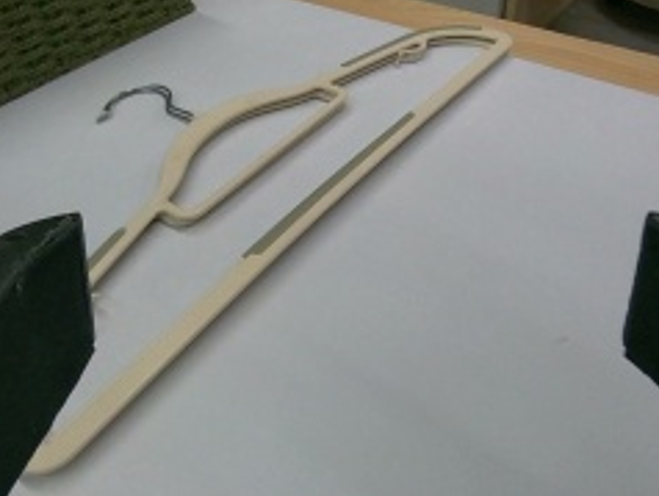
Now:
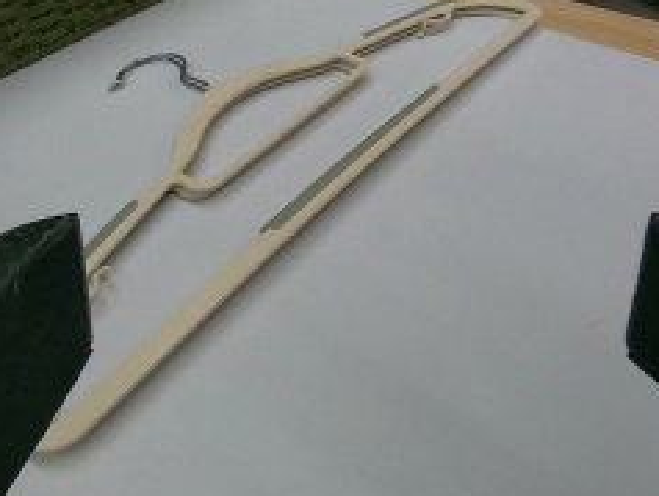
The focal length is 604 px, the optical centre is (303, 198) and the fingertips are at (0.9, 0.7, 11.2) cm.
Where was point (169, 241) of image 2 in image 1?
[156, 267]
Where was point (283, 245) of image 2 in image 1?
[266, 269]
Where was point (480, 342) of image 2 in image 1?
[459, 357]
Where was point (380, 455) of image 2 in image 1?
[366, 465]
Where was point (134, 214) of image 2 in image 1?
[121, 242]
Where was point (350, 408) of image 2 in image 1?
[335, 422]
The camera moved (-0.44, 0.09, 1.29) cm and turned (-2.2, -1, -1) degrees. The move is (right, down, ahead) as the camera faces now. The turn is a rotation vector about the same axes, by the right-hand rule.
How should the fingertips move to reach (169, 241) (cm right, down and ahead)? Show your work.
Match in image 1: (156, 267)
Lens distortion: small
Corrected for the turn = (156, 267) rotated by (2.2, 1, 1) degrees = (167, 241)
Shift in x = 167 - 169 = -2 px, too small to triangulate
Depth ~ 30.2 cm
Right of the camera = (x - centre x) * depth / focal length = (169 - 303) * 30.2 / 604 = -6.7 cm
Down from the camera = (y - centre y) * depth / focal length = (241 - 198) * 30.2 / 604 = 2.1 cm
From the fingertips = (right, down, depth) - fingertips = (-6.7, 2.1, 30.2) - (0.9, 0.7, 11.2) = (-7.6, 1.4, 19.0) cm
Between the fingers? no
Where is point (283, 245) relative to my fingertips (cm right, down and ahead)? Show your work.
Match in image 1: (266, 269)
Lens distortion: small
Corrected for the turn = (266, 269) rotated by (2.2, 1, 1) degrees = (276, 245)
Shift in x = 276 - 283 = -7 px, too small to triangulate
Depth ~ 29.2 cm
Right of the camera = (x - centre x) * depth / focal length = (283 - 303) * 29.2 / 604 = -1.0 cm
Down from the camera = (y - centre y) * depth / focal length = (245 - 198) * 29.2 / 604 = 2.3 cm
From the fingertips = (right, down, depth) - fingertips = (-1.0, 2.3, 29.2) - (0.9, 0.7, 11.2) = (-1.9, 1.6, 18.0) cm
Between the fingers? no
